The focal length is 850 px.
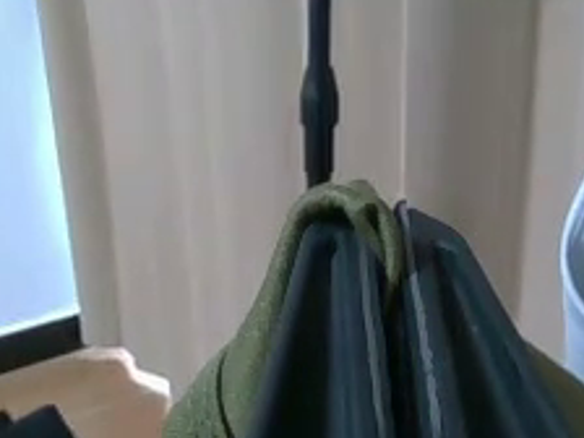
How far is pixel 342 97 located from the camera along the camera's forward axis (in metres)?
0.87

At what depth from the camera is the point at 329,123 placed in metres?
0.84

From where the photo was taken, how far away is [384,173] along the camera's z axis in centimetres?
89.4

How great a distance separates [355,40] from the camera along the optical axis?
2.778 feet

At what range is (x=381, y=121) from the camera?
87.2 cm
